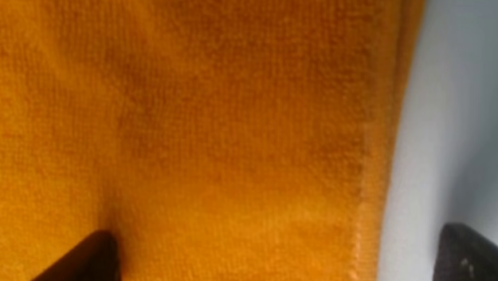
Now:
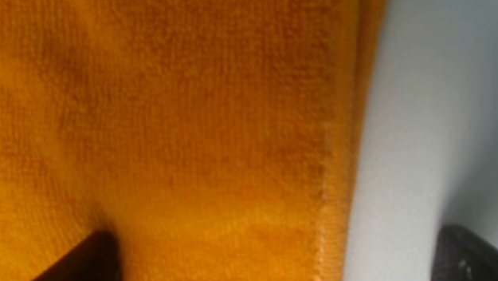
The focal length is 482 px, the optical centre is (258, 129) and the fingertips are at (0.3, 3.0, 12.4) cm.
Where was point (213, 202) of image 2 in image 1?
[257, 197]
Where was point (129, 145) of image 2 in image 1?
[181, 143]
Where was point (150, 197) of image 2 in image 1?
[199, 192]
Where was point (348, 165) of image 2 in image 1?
[385, 164]
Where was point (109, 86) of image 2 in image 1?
[165, 89]
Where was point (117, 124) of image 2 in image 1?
[171, 124]
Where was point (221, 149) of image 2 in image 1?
[268, 147]
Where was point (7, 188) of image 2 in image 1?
[66, 183]
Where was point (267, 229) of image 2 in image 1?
[306, 225]
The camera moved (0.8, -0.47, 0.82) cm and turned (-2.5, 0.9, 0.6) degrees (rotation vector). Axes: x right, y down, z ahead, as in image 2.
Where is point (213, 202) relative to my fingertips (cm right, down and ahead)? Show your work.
Same point in image 1: (257, 197)
Lens distortion: small
With the camera's turn undone = (257, 197) rotated by (2.5, -0.9, -0.6) degrees = (250, 176)
Disparity in x = 250 − 213 = 37 px
Pixels from centre = 250 − 258 = -8 px
Depth = (focal length × move right − pixels from centre × move ahead) / disparity = (482 × 0.8 − (-8) × 0.82) / 37 = (385.6 − (-6.56)) / 37 = 392.16 / 37 = 10.6 cm
Right of the camera = (x − centre x) × depth / focal length = (213 − 258) × 10.6 / 482 = -1.0 cm
Down from the camera = (y − centre y) × depth / focal length = (202 − 129) × 10.6 / 482 = 1.6 cm
From the fingertips = (right, down, depth) − fingertips = (-1.0, 1.6, 10.6) − (0.3, 3.0, 12.4) = (-1.3, -1.4, -1.8) cm
Would closing now pinch that exact spot? no
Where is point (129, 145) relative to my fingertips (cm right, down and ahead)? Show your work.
Same point in image 1: (181, 143)
Lens distortion: small
With the camera's turn undone = (181, 143) rotated by (2.5, -0.9, -0.6) degrees = (173, 123)
Disparity in x = 173 − 129 = 44 px
Pixels from centre = 173 − 258 = -85 px
Depth = (focal length × move right − pixels from centre × move ahead) / disparity = (482 × 0.8 − (-85) × 0.82) / 44 = (385.6 − (-69.7)) / 44 = 455.3 / 44 = 10.3 cm
Right of the camera = (x − centre x) × depth / focal length = (129 − 258) × 10.3 / 482 = -2.8 cm
Down from the camera = (y − centre y) × depth / focal length = (145 − 129) × 10.3 / 482 = 0.3 cm
From the fingertips = (right, down, depth) − fingertips = (-2.8, 0.3, 10.3) − (0.3, 3.0, 12.4) = (-3.1, -2.7, -2.1) cm
Would closing now pinch that exact spot? no
